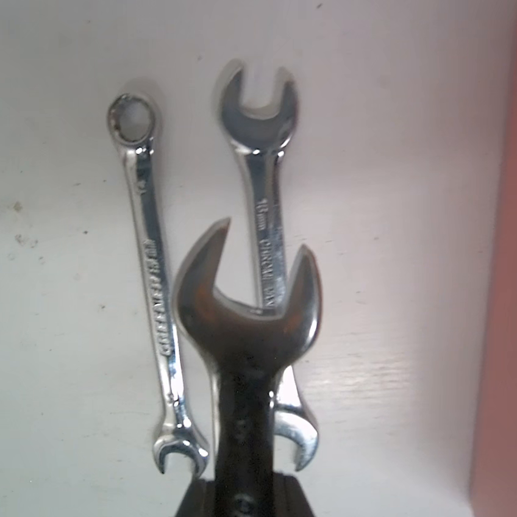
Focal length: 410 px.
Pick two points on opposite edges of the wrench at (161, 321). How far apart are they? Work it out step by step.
True size ≈ 16.6 cm
Edge pixels: (128, 93), (181, 453)
Apparent size = √((181 − 128)² + (453 − 93)²) = 364 px
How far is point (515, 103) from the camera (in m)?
0.150
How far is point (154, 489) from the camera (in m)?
0.223
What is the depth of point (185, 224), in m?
0.185
